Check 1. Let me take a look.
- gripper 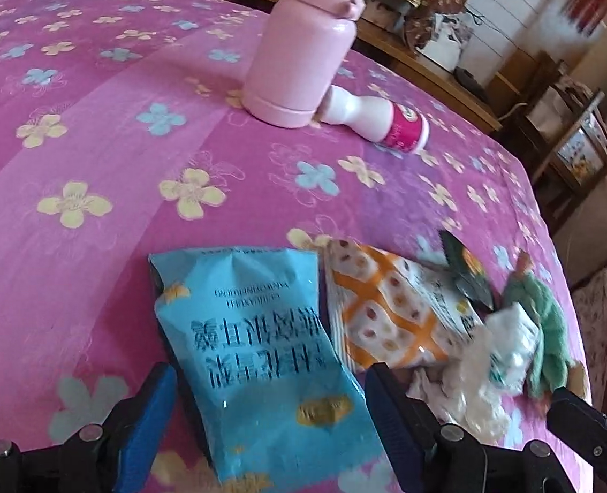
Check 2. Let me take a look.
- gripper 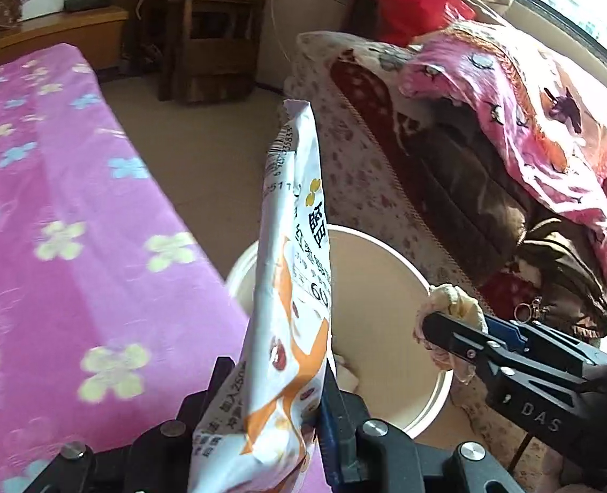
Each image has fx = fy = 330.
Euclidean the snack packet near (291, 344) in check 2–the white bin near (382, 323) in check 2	0.386 m.
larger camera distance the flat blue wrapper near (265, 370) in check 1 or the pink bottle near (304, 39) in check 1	The pink bottle.
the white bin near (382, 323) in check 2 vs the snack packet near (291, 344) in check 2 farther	The white bin.
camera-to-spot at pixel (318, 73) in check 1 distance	0.235 m.
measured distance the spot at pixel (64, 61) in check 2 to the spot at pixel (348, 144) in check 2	0.593 m.
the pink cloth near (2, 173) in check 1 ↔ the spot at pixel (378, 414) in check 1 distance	0.239 m.
